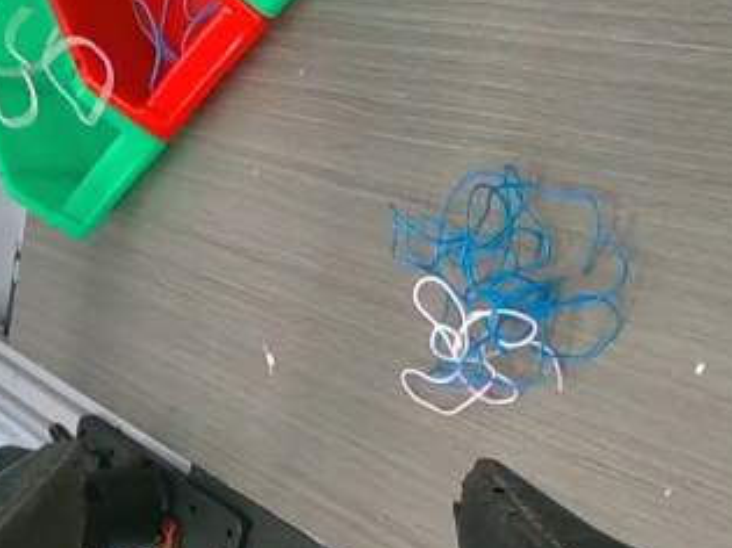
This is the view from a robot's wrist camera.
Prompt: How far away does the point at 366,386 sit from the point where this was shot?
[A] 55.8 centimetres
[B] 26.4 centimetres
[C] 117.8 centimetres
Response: [A] 55.8 centimetres

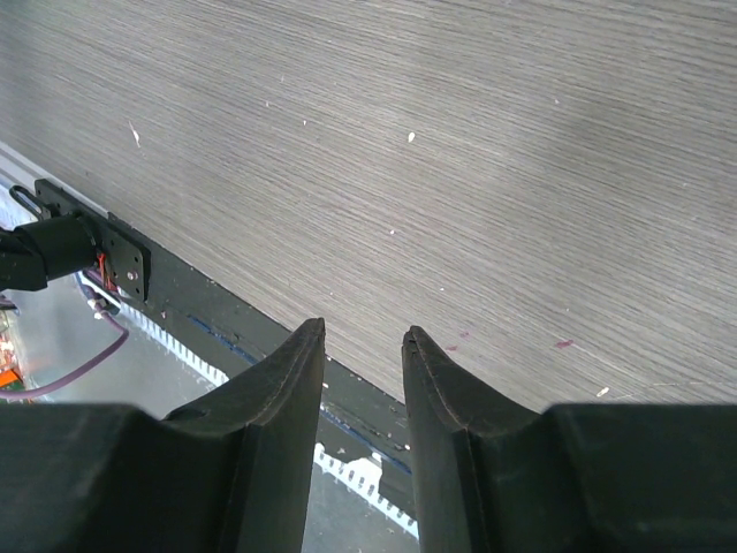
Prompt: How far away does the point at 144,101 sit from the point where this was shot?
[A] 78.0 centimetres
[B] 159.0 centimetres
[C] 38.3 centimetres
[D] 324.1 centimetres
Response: [C] 38.3 centimetres

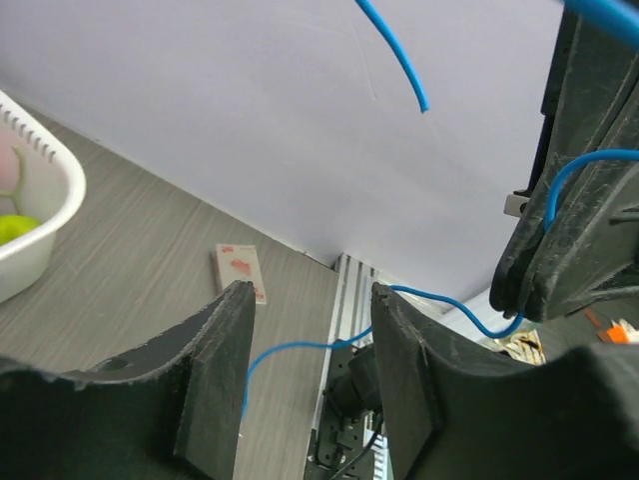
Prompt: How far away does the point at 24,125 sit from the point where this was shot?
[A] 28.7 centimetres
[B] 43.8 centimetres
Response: [B] 43.8 centimetres

